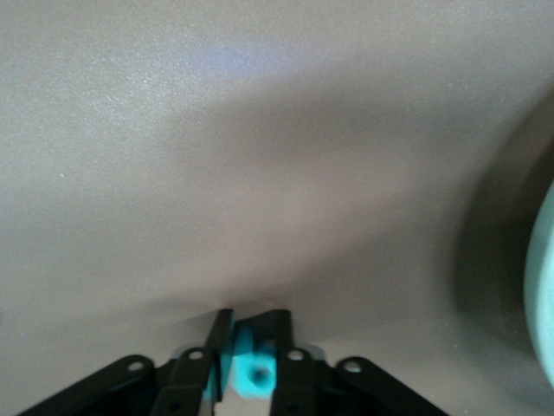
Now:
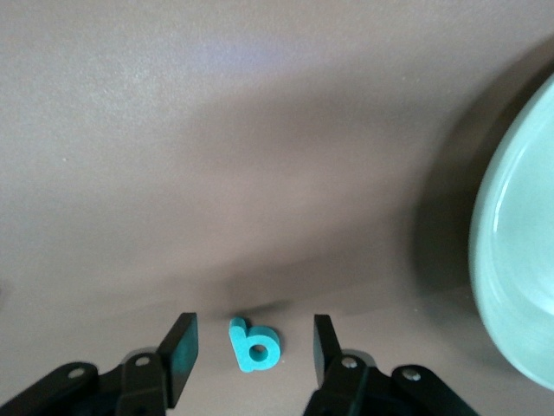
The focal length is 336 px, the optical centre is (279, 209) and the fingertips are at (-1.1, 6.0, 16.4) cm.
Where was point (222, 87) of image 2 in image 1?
[242, 95]
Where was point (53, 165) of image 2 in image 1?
[49, 181]
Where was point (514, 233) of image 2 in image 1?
out of view
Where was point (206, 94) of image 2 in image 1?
[223, 103]
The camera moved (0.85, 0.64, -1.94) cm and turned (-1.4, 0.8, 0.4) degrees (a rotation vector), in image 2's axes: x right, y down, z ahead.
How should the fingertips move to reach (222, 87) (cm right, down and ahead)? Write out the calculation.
In image 1: (242, 95)
Lens distortion: small
With the camera's turn undone = (242, 95) rotated by (1.4, -0.8, -0.4) degrees = (236, 86)
Disparity in x = 236 - 222 = 14 px
Pixels from centre = 236 - 279 = -43 px
Depth = (focal length * move right - pixels from centre * move ahead) / disparity = (336 * 0.85 - (-43) * (-1.94)) / 14 = (285.6 - 83.42) / 14 = 202.18 / 14 = 14.4 cm
Right of the camera = (x - centre x) * depth / focal length = (222 - 279) * 14.4 / 336 = -2.4 cm
Down from the camera = (y - centre y) * depth / focal length = (87 - 209) * 14.4 / 336 = -5.2 cm
From the fingertips = (right, down, depth) - fingertips = (-2.4, -5.2, 14.4) - (-1.1, 6.0, 16.4) = (-1.3, -11.2, -2.0) cm
If I closed now, would that point be between the fingertips? no
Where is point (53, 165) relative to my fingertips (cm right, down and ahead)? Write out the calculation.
In image 1: (49, 181)
Lens distortion: small
With the camera's turn undone = (49, 181) rotated by (1.4, -0.8, -0.4) degrees = (41, 174)
Disparity in x = 41 - 53 = -12 px
Pixels from centre = 41 - 279 = -238 px
Depth = (focal length * move right - pixels from centre * move ahead) / disparity = (336 * 0.85 - (-238) * (-1.94)) / (-12) = (285.6 - 461.72) / (-12) = -176.12 / (-12) = 14.7 cm
Right of the camera = (x - centre x) * depth / focal length = (53 - 279) * 14.7 / 336 = -9.9 cm
Down from the camera = (y - centre y) * depth / focal length = (165 - 209) * 14.7 / 336 = -1.9 cm
From the fingertips = (right, down, depth) - fingertips = (-9.9, -1.9, 14.7) - (-1.1, 6.0, 16.4) = (-8.8, -7.9, -1.7) cm
If I closed now, would that point be between the fingertips? no
